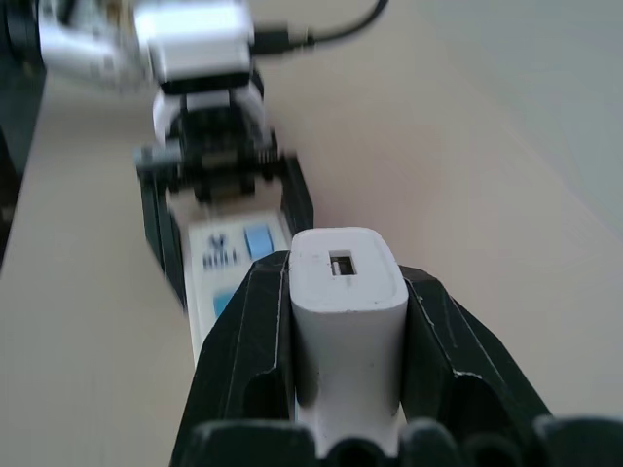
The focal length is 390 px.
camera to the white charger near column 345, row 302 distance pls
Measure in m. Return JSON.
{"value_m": 0.070}
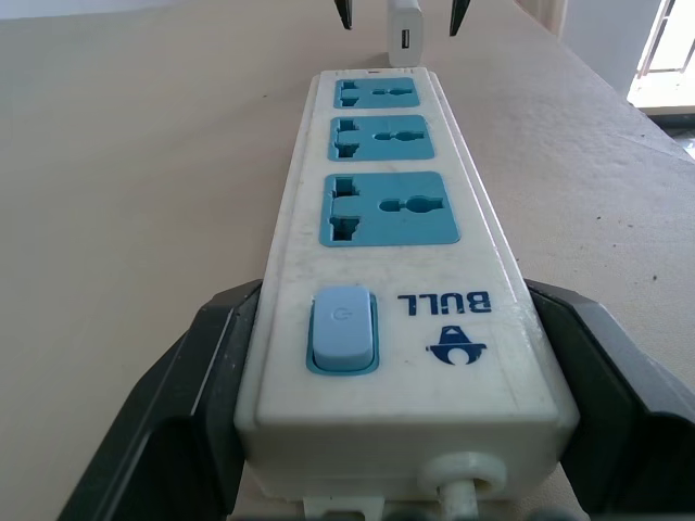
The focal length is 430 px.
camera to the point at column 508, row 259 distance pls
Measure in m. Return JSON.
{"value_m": 0.092}
